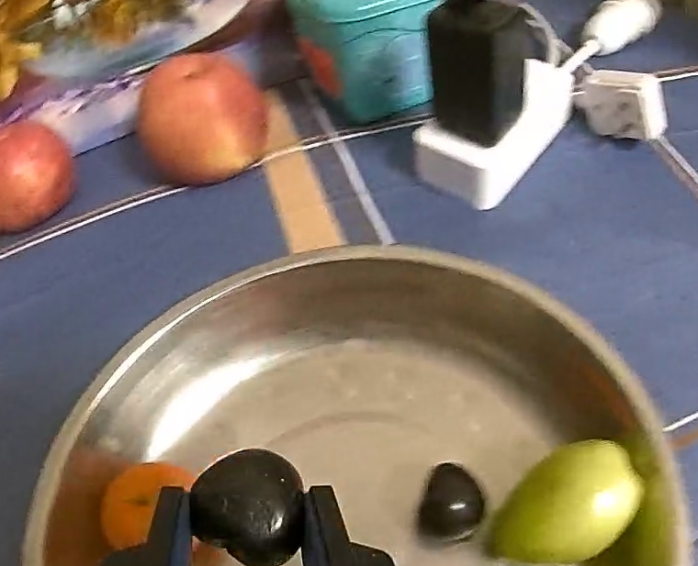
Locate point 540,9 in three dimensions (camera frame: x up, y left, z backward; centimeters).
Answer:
(23.8, -17.4, -42.9)

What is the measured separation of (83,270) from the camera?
291mm

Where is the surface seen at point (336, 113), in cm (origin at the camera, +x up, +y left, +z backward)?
(11.0, 0.5, -35.3)

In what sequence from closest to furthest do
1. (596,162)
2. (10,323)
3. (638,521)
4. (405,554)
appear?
(638,521), (405,554), (10,323), (596,162)

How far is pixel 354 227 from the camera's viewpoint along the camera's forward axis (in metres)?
0.284

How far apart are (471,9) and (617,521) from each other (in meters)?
0.215

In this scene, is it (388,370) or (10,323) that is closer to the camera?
(388,370)

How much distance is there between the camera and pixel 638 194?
0.929 feet

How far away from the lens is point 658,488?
16.1 cm

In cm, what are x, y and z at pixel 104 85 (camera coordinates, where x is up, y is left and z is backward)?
(14.3, 16.3, -34.9)

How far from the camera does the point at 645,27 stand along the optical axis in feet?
1.239

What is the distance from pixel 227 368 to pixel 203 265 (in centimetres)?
7.0

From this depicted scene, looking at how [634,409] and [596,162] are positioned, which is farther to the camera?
[596,162]

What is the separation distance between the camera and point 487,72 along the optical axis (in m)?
0.238

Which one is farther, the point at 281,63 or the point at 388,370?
the point at 281,63

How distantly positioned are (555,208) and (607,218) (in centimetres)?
2.9

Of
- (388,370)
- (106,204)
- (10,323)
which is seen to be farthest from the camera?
(106,204)

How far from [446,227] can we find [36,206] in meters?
0.243

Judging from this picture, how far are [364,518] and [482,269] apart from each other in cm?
10.7

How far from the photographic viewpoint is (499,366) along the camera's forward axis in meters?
0.221

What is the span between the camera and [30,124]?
12.27 inches

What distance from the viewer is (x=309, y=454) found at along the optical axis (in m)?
0.214

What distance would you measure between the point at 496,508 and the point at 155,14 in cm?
34.7
